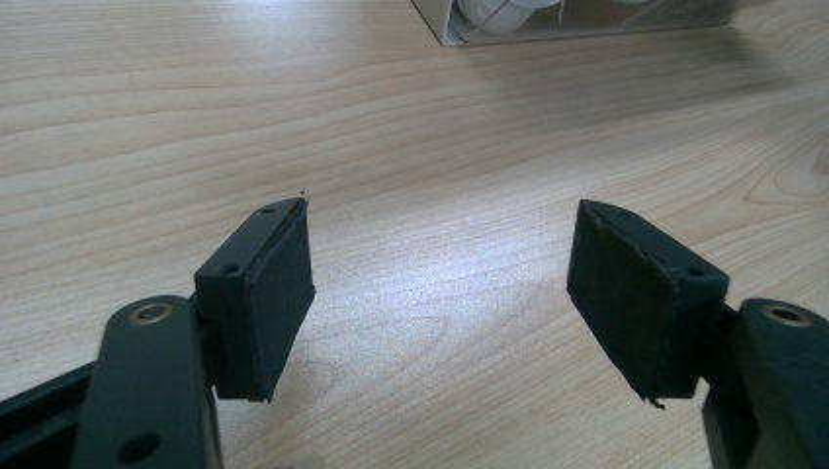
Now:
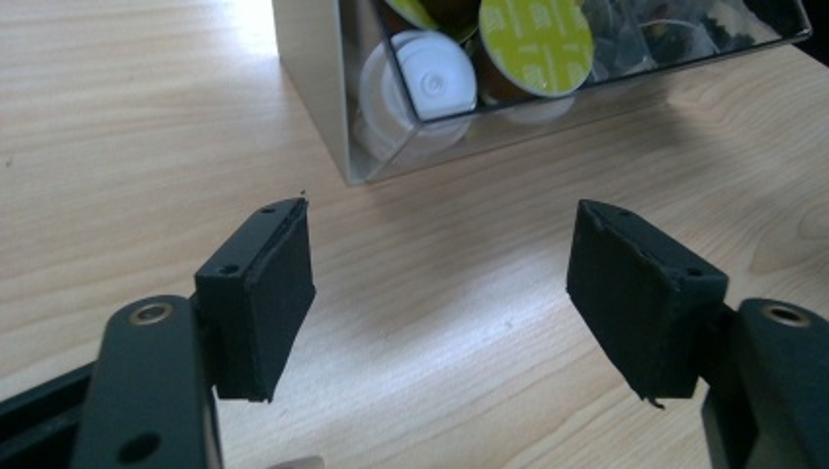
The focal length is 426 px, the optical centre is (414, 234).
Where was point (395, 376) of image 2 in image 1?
[504, 205]
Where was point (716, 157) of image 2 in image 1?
[779, 76]
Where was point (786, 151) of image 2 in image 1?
out of view
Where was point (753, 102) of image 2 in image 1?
[811, 36]
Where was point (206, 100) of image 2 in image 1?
out of view
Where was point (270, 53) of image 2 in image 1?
out of view
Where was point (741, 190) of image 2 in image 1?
[804, 106]
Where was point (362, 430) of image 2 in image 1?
[478, 244]
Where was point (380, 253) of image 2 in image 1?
[479, 105]
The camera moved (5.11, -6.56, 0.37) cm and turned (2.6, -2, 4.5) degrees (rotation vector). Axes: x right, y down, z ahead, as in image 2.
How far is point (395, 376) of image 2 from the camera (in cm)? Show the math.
Match in image 1: (504, 205)
Lens distortion: small
Corrected for the turn = (504, 205) rotated by (-2.6, 2, -4.5) degrees = (518, 217)
Parallax in y = 217 - 376 = -159 px
Pixels from centre = 217 - 234 = -17 px
Depth = (focal length × move down - pixels from centre × move ahead) / parallax = (426 × (-6.56) - (-17) × 0.37) / (-159) = (-2794.56 - (-6.29)) / (-159) = -2788.27 / (-159) = 17.5 cm
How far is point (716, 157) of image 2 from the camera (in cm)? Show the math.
Match in image 1: (779, 76)
Lens distortion: small
Corrected for the turn = (779, 76) rotated by (-2.6, 2, -4.5) degrees = (786, 64)
Parallax in y = 64 - 157 = -93 px
Pixels from centre = 64 - 234 = -170 px
Depth = (focal length × move down - pixels from centre × move ahead) / parallax = (426 × (-6.56) - (-170) × 0.37) / (-93) = (-2794.56 - (-62.9)) / (-93) = -2731.66 / (-93) = 29.4 cm
